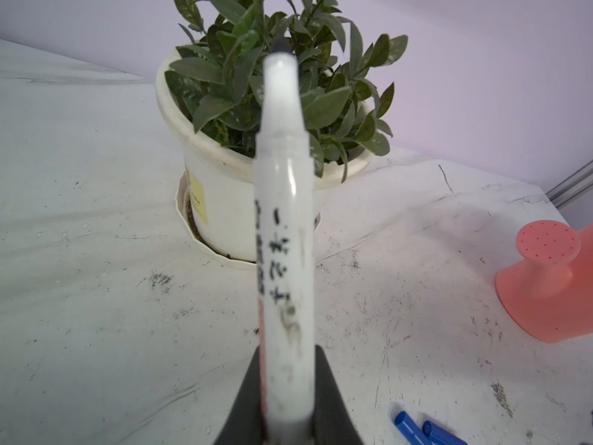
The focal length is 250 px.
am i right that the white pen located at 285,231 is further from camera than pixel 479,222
no
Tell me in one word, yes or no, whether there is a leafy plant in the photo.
Yes
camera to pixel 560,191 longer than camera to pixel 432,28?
yes
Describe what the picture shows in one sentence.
A white pen-like object with dark markings is held upright by a dark gripper above a white marbled surface, with a potted green plant behind it, a pink watering can on the right and two small blue cylindrical objects near the bottom.
